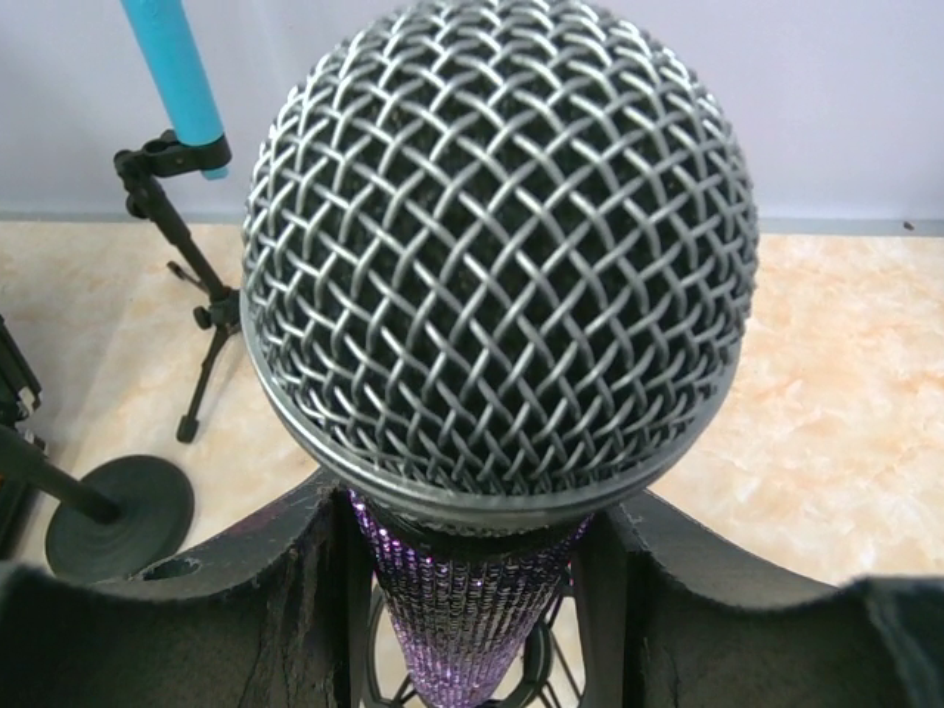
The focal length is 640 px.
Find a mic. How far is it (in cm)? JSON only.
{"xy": [500, 232], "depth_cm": 6.2}
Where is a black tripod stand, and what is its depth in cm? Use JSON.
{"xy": [165, 158], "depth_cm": 43.8}
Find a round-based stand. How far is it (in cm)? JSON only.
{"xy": [96, 552], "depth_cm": 46.2}
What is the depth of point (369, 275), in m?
0.064
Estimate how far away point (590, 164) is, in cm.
6.2
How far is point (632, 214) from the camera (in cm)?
6.2
